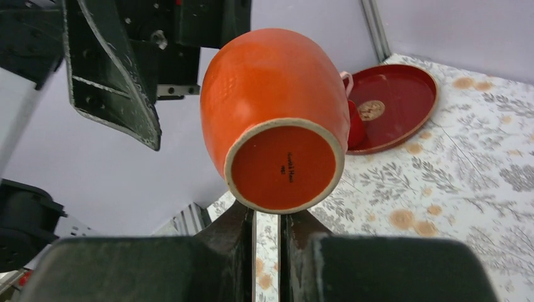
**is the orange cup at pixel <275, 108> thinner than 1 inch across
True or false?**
False

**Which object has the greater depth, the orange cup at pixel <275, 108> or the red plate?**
The red plate

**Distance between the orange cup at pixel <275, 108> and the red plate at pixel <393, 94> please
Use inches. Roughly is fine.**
About 27 inches

